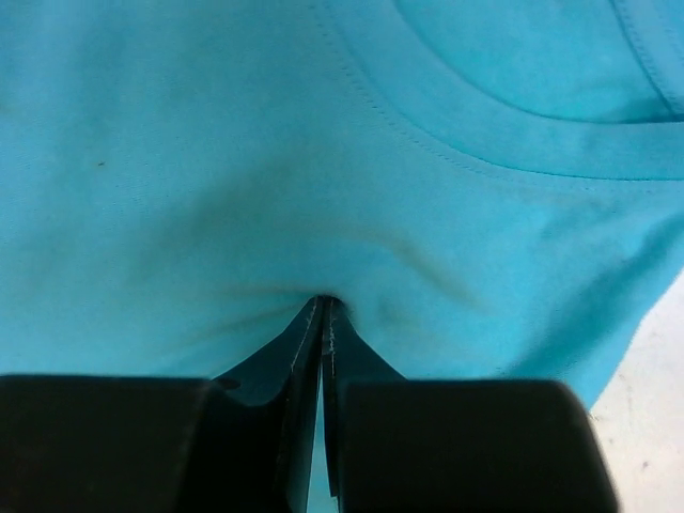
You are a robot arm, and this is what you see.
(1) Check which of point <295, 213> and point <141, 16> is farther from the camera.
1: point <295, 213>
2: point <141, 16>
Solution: 1
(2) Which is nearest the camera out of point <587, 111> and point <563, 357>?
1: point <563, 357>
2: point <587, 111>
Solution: 2
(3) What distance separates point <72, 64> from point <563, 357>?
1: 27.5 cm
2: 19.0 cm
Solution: 2
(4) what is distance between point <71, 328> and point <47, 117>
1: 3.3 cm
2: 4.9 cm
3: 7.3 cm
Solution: 3
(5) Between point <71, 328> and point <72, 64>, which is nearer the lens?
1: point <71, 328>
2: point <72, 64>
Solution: 2
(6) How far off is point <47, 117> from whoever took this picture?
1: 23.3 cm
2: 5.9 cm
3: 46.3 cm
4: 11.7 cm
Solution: 4
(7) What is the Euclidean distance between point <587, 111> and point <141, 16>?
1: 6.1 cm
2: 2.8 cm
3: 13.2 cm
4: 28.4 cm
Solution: 3
